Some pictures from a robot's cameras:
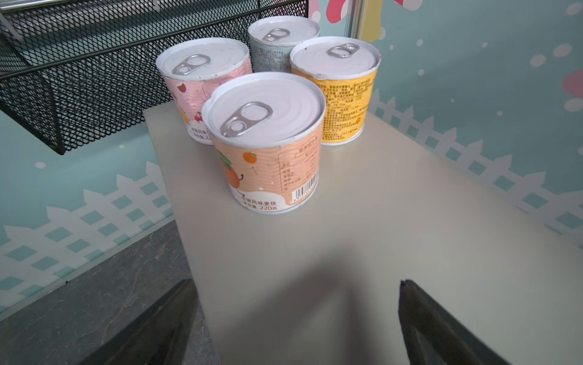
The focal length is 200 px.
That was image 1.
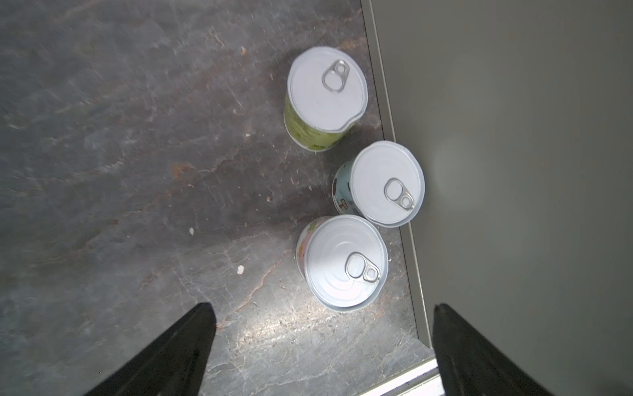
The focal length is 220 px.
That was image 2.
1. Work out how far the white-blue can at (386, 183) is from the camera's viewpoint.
20.6 cm.
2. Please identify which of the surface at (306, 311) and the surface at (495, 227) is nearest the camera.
The surface at (495, 227).
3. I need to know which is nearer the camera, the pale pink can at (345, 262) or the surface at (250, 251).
The pale pink can at (345, 262).
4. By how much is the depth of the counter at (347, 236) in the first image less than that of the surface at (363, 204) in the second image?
6.3 cm.
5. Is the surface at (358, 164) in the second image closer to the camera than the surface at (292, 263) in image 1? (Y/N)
N.
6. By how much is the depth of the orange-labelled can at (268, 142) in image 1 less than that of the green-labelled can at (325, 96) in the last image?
9.7 cm.
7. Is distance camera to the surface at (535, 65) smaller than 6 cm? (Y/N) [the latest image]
N.
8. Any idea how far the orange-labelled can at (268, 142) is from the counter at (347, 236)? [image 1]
7.9 cm.
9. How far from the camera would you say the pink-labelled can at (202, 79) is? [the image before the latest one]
15.1 cm.
